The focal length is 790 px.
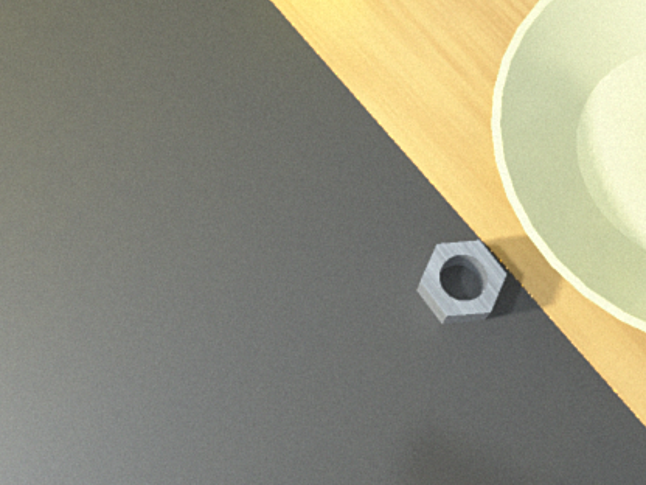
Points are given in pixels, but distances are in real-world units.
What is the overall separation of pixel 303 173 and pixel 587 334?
0.387 feet

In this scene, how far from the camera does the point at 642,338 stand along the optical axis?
0.28 m

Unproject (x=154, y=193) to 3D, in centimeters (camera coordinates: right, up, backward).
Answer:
(-6.5, 1.9, -29.9)

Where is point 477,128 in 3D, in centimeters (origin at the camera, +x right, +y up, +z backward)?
(5.9, 4.4, -30.3)

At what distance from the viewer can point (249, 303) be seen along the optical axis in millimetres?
285

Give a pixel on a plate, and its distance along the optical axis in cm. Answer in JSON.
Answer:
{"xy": [607, 112], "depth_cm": 29.9}

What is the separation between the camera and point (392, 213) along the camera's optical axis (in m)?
0.29

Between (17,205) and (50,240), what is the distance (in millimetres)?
20

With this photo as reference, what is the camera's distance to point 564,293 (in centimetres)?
28.3

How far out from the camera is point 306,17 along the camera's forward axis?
0.32 meters

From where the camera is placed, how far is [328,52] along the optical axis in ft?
1.03

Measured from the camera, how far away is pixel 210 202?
0.30m

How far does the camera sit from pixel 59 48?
1.046 feet

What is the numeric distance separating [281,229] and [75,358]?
0.09 meters
